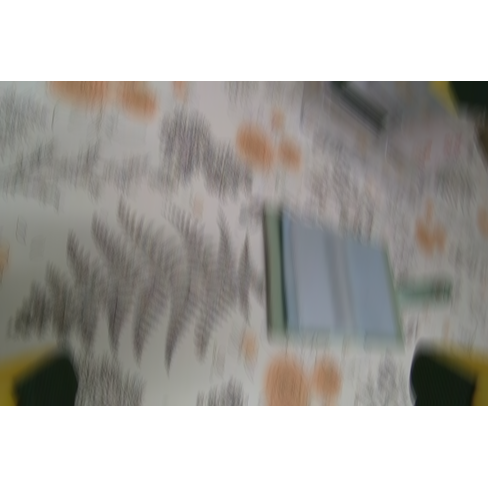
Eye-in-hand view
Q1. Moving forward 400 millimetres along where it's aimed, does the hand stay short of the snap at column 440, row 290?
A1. Nope.

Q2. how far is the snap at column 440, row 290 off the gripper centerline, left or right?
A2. 196 millimetres right.

